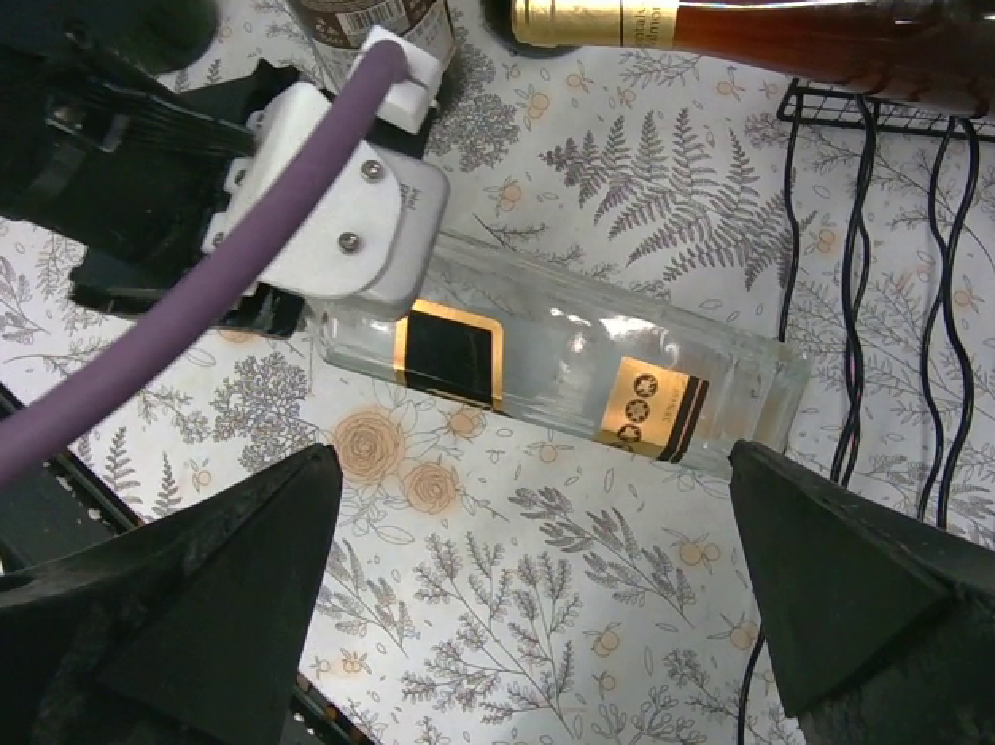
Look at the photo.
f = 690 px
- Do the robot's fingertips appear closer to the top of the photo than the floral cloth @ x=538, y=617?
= yes
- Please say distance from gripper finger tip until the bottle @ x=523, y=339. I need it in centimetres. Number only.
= 12.3
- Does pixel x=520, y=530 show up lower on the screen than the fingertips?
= yes
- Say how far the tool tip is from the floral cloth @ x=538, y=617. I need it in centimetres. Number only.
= 22.8
